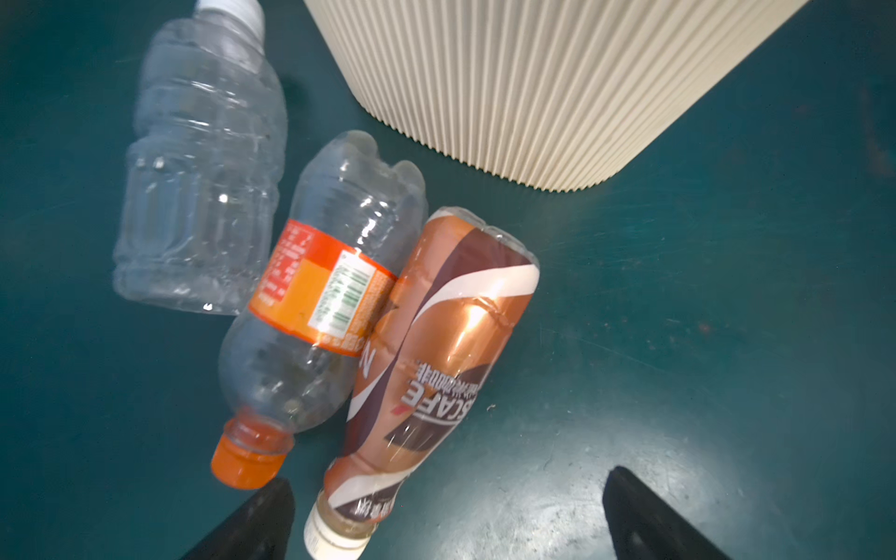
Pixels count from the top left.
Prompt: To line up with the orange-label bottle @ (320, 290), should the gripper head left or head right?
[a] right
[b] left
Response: [b] left

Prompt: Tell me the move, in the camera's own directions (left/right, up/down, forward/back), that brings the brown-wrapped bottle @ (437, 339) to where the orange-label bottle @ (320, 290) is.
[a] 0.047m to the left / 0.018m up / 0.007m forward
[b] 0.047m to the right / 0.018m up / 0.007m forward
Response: [a] 0.047m to the left / 0.018m up / 0.007m forward

